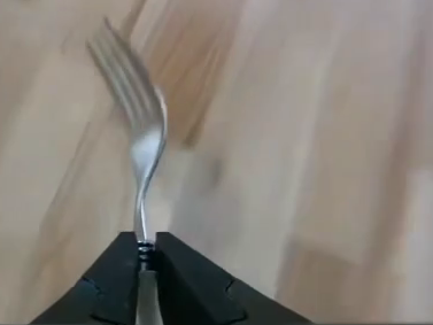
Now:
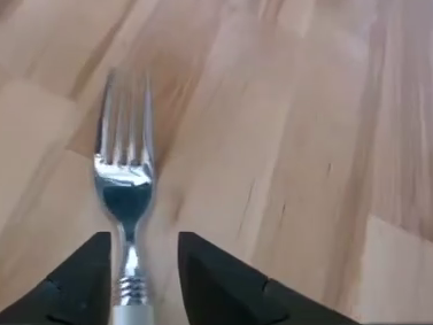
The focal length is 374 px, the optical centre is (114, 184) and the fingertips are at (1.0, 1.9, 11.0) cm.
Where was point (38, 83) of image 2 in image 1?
[73, 57]
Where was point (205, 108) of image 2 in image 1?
[240, 71]
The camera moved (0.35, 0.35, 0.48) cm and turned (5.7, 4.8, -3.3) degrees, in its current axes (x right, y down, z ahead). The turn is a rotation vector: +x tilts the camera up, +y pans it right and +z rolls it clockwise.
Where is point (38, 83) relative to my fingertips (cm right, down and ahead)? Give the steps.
In image 1: (73, 57)
Lens distortion: small
Corrected for the turn = (73, 57) rotated by (-5.7, -4.8, 3.3) degrees = (49, 93)
Parallax in x = 49 - 38 = 11 px
Pixels from centre = 49 - 114 = -65 px
Depth = (focal length × move right - pixels from centre × move ahead) / parallax = (374 × 0.35 - (-65) × 0.48) / 11 = (130.9 - (-31.2)) / 11 = 162.1 / 11 = 14.7 cm
Right of the camera = (x - centre x) × depth / focal length = (38 - 114) × 14.7 / 374 = -3.0 cm
Down from the camera = (y - centre y) × depth / focal length = (83 - 184) × 14.7 / 374 = -4.0 cm
Offset = (right, down, depth) - fingertips = (-3.0, -4.0, 14.7) - (1.0, 1.9, 11.0) = (-4.0, -5.9, 3.7) cm
Would closing now pinch that exact spot? no
